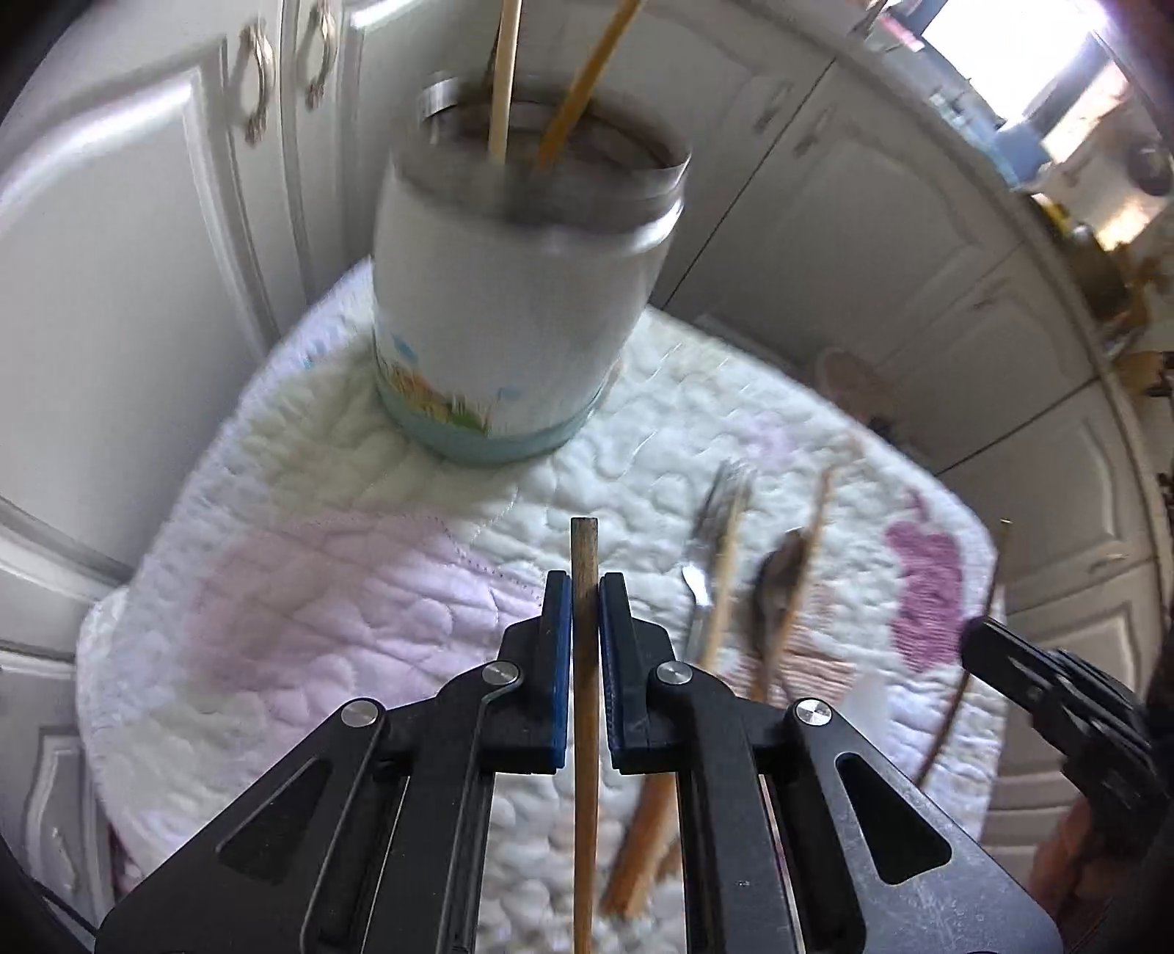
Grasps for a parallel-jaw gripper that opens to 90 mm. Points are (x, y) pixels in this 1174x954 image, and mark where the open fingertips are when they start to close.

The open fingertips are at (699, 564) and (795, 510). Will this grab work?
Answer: No

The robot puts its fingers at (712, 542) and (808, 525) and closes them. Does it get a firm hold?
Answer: No

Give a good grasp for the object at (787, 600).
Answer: [[723, 610], [814, 547]]

